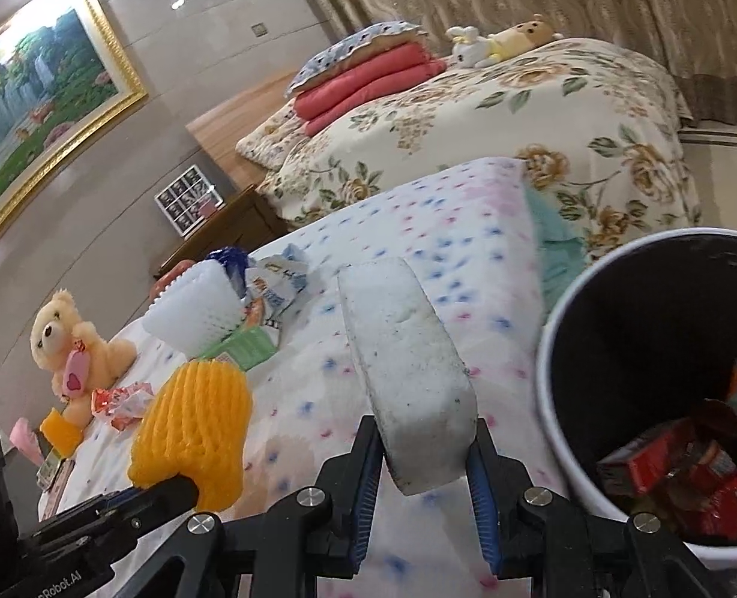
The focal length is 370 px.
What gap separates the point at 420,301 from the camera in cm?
12.2

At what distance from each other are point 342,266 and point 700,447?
0.329 metres

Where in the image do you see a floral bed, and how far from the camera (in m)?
(502,119), 0.723 m

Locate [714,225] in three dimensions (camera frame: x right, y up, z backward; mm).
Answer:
(920, 235, -657)

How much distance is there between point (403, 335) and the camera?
0.108 metres

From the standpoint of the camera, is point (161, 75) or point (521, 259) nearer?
point (521, 259)

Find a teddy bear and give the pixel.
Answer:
[67,340]

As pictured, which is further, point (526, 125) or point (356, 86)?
point (356, 86)

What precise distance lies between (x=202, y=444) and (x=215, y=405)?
2.3 centimetres

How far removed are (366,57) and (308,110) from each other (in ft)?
1.028

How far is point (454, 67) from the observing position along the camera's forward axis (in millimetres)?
1213

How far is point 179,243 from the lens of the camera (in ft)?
5.230

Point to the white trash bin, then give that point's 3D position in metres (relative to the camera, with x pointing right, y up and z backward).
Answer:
[692,350], at (0.236, -0.033, -0.192)

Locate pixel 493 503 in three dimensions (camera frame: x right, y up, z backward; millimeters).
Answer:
(28, -47, -72)

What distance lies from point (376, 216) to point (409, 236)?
0.088 meters

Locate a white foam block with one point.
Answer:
(408, 364)

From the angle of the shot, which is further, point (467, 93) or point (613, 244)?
point (467, 93)

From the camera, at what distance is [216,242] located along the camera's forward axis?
138.1cm

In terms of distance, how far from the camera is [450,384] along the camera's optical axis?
3.63 inches

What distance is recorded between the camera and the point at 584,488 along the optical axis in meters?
0.111

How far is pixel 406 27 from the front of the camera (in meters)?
1.079
